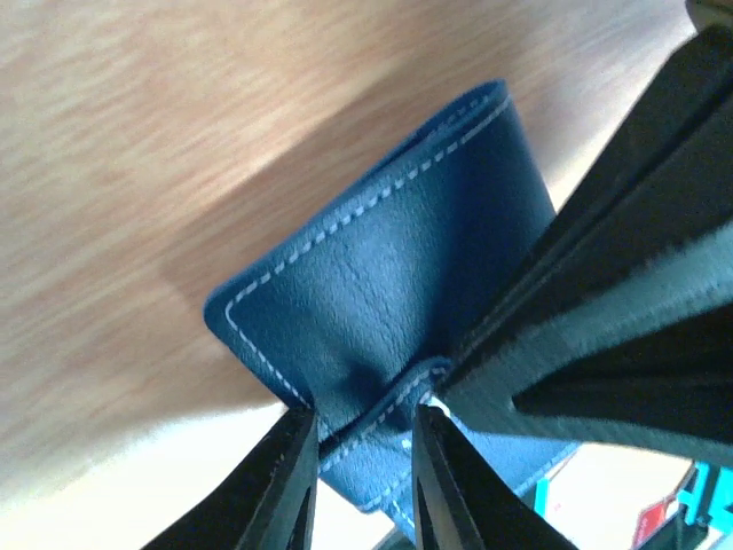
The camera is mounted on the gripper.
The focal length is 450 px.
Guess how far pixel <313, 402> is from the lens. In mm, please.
93 millimetres.
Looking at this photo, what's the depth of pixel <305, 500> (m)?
0.088 metres.
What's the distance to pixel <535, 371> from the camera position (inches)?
3.1 inches.
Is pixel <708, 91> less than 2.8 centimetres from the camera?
No.
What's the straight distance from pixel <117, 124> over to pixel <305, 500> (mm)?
77 millimetres.
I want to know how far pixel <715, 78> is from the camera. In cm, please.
6.1 centimetres.
